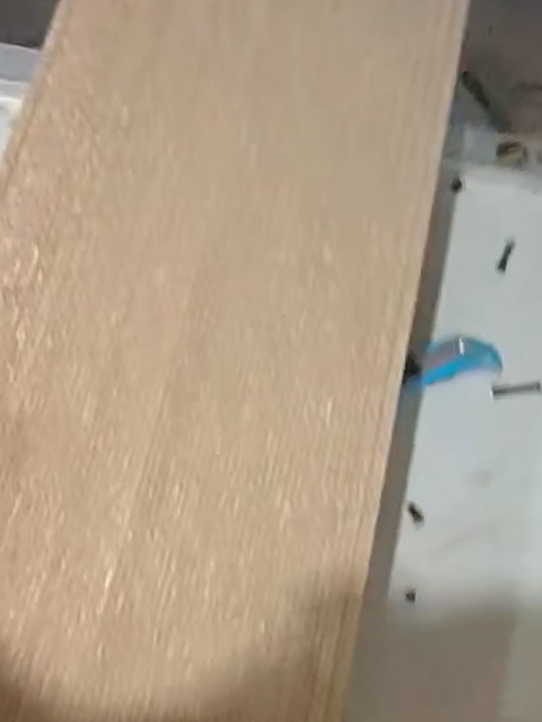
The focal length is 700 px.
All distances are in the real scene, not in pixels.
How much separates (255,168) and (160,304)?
0.155m

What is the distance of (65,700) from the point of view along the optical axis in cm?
44.9

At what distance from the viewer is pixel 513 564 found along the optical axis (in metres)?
0.618

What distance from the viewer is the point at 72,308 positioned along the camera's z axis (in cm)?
59.1

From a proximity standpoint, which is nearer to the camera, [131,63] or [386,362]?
[386,362]

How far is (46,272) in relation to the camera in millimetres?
604

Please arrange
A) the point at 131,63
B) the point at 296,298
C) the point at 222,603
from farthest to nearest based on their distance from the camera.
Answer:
the point at 131,63, the point at 296,298, the point at 222,603

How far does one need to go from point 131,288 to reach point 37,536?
22.3 cm

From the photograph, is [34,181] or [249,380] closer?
[249,380]

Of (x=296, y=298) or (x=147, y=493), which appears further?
(x=296, y=298)

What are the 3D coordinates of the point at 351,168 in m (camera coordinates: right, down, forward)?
(0.069, -0.163, 0.681)

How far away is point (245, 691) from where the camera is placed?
46.9 centimetres

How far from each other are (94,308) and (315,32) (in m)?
0.352

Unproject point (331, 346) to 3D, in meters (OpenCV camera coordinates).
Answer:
(0.048, -0.008, 0.602)

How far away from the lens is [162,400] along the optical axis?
0.570 meters

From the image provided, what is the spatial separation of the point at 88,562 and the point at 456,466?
0.355 m

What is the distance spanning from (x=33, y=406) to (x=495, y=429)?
0.424 metres

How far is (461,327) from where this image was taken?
715 mm

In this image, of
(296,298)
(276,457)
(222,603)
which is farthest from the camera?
(296,298)

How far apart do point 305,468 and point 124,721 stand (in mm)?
232

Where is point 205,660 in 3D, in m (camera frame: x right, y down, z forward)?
(-0.048, 0.217, 0.476)

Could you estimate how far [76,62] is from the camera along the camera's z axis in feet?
2.294

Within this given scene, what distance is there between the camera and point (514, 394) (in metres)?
0.700
